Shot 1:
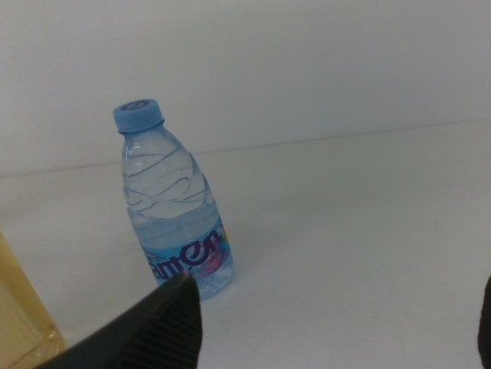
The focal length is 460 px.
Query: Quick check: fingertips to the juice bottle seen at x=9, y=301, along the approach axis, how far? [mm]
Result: 171
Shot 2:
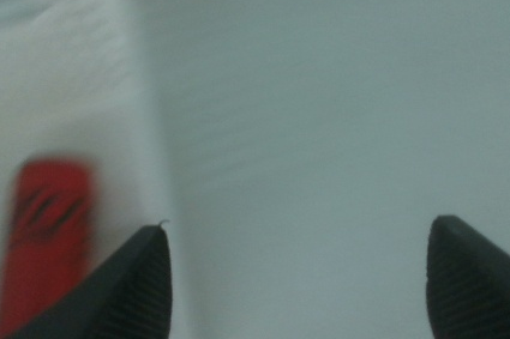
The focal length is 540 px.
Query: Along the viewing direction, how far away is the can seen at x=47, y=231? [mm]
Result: 363
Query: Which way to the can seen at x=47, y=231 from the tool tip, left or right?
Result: left
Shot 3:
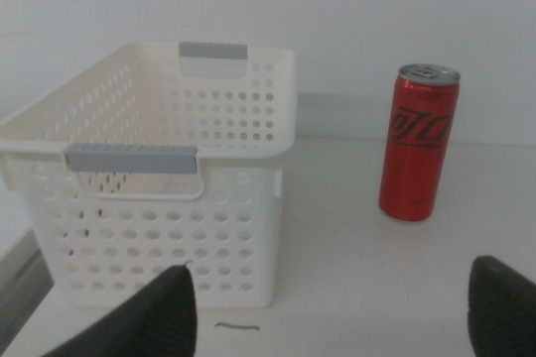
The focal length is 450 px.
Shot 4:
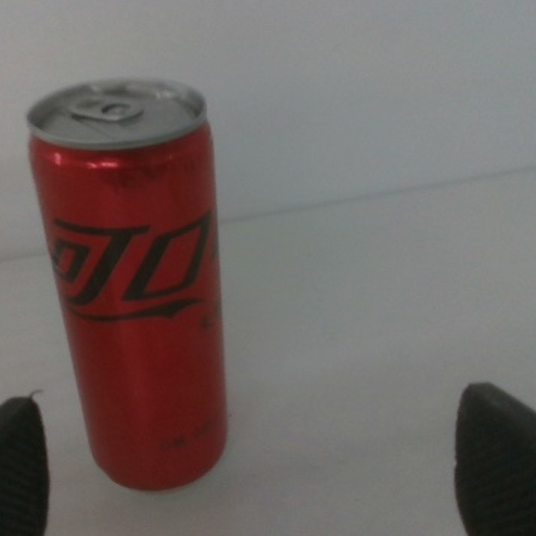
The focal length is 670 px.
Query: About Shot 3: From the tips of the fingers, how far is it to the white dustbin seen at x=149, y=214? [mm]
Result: 208
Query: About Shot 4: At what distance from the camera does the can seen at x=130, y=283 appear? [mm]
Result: 200
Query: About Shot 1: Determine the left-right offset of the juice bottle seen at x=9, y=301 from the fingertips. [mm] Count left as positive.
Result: 219
